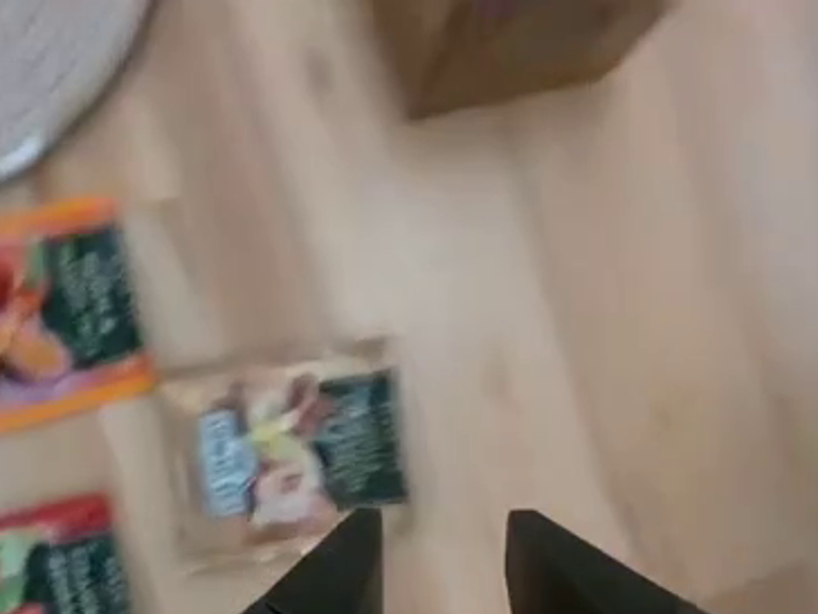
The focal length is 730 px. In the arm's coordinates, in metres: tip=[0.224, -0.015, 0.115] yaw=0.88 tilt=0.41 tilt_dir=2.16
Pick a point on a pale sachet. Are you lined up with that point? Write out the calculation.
Pale sachet: pixel (288, 450)
Going straight down, the gripper lands at: (359, 477)
Gap right in the image ≈ -0.023 m
Gap up in the image ≈ 0.009 m
Image right, in the arm's axes = (cos(yaw), sin(yaw)) = (cos(0.88), sin(0.88)) = (0.637, 0.771)
Image up, in the arm's axes = (-sin(yaw), cos(yaw)) = (-0.771, 0.637)
Move = gap right × image right + gap up × image up = -0.023 × (0.637, 0.771) + 0.009 × (-0.771, 0.637) = (-0.022, -0.012) m
Target = tip + move = (0.224, -0.015) + (-0.022, -0.012) = (0.202, -0.027) m
Length of the move = √((-0.022)² + (-0.012)²) = 0.025 m
Lined up (within 0.02 m)? 0.025 ≥ 0.02, so no
